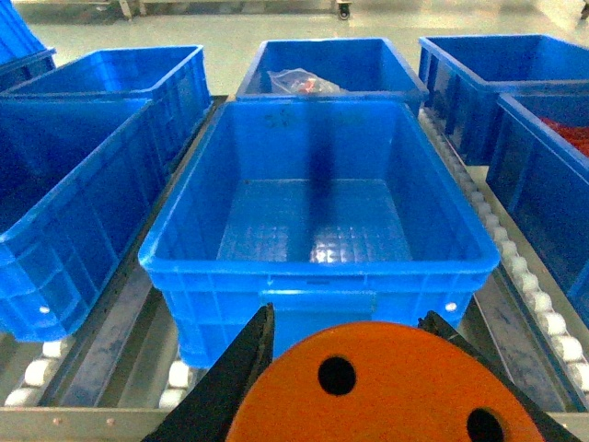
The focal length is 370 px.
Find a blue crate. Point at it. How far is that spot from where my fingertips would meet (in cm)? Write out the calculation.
Where the fingertips would meet: pixel (334, 311), depth: about 10.1 cm
Blue crate: pixel (332, 221), depth: about 63.6 cm
Ahead = object depth - fingertip depth = 63.6 - 10.1 = 53.5 cm
Right of the fingertips: about 4.5 cm
Down from the fingertips: about -3.5 cm
Straight-line distance = sqrt(ahead^2 + right^2 + down^2) = sqrt(53.5^2 + 4.5^2 + (-3.5)^2) = 53.8 cm
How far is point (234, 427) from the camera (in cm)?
6.3
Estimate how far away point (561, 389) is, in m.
0.354
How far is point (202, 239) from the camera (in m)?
0.484
